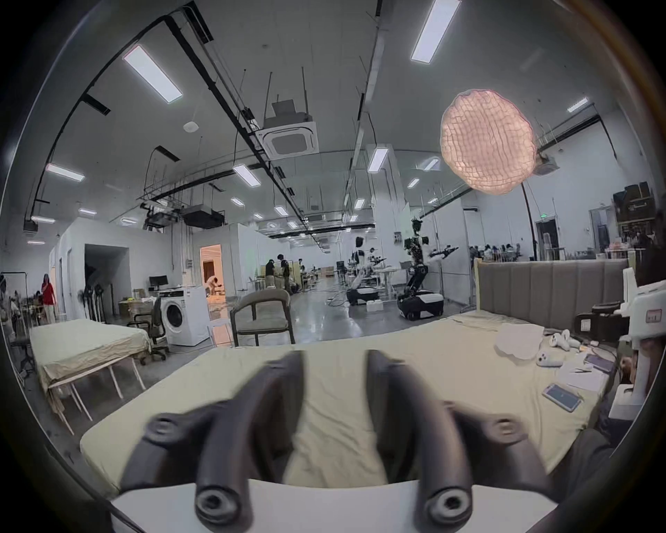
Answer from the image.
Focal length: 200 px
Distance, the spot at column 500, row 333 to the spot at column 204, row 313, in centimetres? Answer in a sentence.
The actual distance between the spot at column 500, row 333 and the spot at column 204, row 313 is close to 349.8 centimetres.
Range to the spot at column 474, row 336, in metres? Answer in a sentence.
In this image, the depth of the spot at column 474, row 336 is roughly 0.842 metres.
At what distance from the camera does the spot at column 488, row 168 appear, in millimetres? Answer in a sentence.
Seen from the camera, the spot at column 488, row 168 lies at a depth of 1088 millimetres.
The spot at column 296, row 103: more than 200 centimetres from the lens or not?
Yes.
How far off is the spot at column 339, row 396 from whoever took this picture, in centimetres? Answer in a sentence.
The spot at column 339, row 396 appears at a camera distance of 60.2 centimetres.
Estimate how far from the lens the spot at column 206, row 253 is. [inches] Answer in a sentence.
From where the picture was taken, the spot at column 206, row 253 is about 271.2 inches away.
